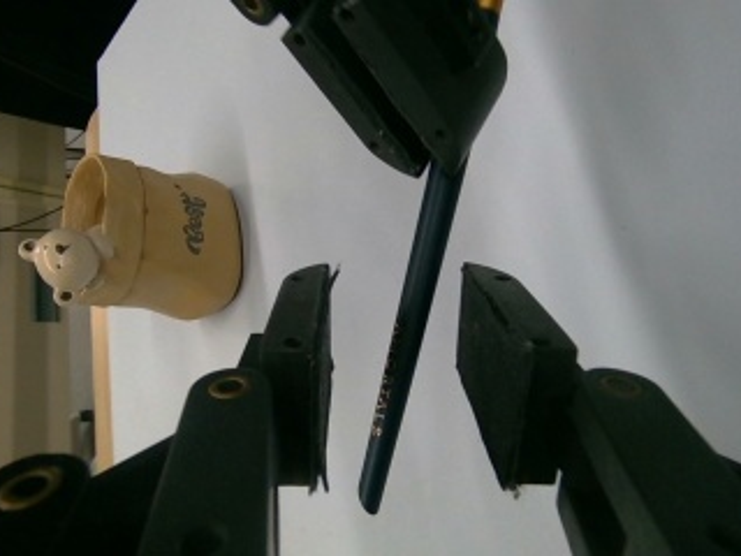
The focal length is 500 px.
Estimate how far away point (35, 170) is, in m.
1.44
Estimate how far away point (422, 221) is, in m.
0.09
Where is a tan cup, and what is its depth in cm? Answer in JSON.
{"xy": [165, 214], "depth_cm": 25.4}
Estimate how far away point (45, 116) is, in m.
1.30
